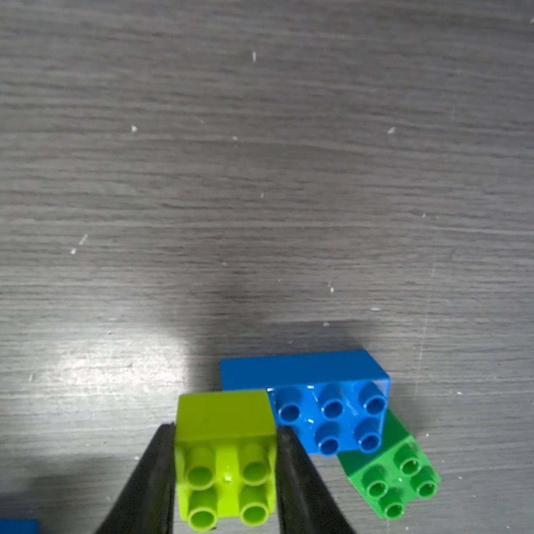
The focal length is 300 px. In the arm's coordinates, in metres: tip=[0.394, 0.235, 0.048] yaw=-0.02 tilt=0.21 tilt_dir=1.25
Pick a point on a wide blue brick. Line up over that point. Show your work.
Wide blue brick: at (302, 370)
Spot straight below the gripper: (237, 439)
Gap right in the picture ≈ 0.027 m
Gap up in the picture ≈ 0.009 m
Picture right, in the arm's axes = (cos(yaw), sin(yaw)) = (cos(-0.02), sin(-0.02)) = (1.000, -0.020)
Picture up, in the arm's axes = (-sin(yaw), cos(yaw)) = (0.020, 1.000)
Move = gap right · picture right + gap up · picture up = 0.027 · (1.000, -0.020) + 0.009 · (0.020, 1.000) = (0.027, 0.008) m
Target = tip + move = (0.394, 0.235) + (0.027, 0.008) = (0.421, 0.243) m
Distance to move = √(0.027² + 0.008²) = 0.028 m
Lined up before moving (within 0.02 m)? 0.028 ≥ 0.02, so no
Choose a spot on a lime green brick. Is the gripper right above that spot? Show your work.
Lime green brick: at (227, 480)
Spot straight below the gripper: (237, 439)
Gap right in the picture ≈ -0.003 m
Gap up in the picture ≈ -0.005 m
Picture right, in the arm's axes = (cos(yaw), sin(yaw)) = (cos(-0.02), sin(-0.02)) = (1.000, -0.020)
Picture up, in the arm's axes = (-sin(yaw), cos(yaw)) = (0.020, 1.000)
Move = gap right · picture right + gap up · picture up = -0.003 · (1.000, -0.020) + (-0.005) · (0.020, 1.000) = (-0.003, -0.005) m
Target = tip + move = (0.394, 0.235) + (-0.003, -0.005) = (0.391, 0.230) m
Distance to move = √((-0.003)² + (-0.005)²) = 0.006 m
Lined up (within 0.02 m)? 0.006 < 0.02, so yes
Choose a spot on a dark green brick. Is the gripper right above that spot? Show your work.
Dark green brick: at (394, 480)
Spot straight below the gripper: (237, 439)
Gap right in the picture ≈ 0.069 m
Gap up in the picture ≈ -0.039 m
Picture right, in the arm's axes = (cos(yaw), sin(yaw)) = (cos(-0.02), sin(-0.02)) = (1.000, -0.020)
Picture up, in the arm's axes = (-sin(yaw), cos(yaw)) = (0.020, 1.000)
Move = gap right · picture right + gap up · picture up = 0.069 · (1.000, -0.020) + (-0.039) · (0.020, 1.000) = (0.068, -0.040) m
Target = tip + move = (0.394, 0.235) + (0.068, -0.040) = (0.462, 0.195) m
Distance to move = √(0.068² + (-0.040)²) = 0.079 m
Lined up (within 0.02 m)? 0.079 ≥ 0.02, so no
